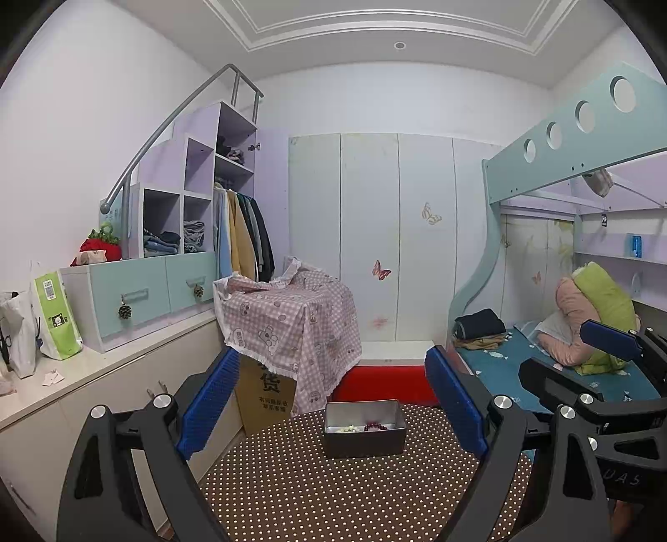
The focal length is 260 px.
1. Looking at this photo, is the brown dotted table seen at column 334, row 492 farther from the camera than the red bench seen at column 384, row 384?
no
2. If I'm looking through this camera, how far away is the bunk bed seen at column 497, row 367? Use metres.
1.14 metres
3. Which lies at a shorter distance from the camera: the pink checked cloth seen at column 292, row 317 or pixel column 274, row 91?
the pink checked cloth seen at column 292, row 317
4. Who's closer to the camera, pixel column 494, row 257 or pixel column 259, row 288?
pixel column 259, row 288
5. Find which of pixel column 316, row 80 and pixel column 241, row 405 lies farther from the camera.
pixel column 316, row 80
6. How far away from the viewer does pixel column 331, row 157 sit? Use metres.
1.68 metres
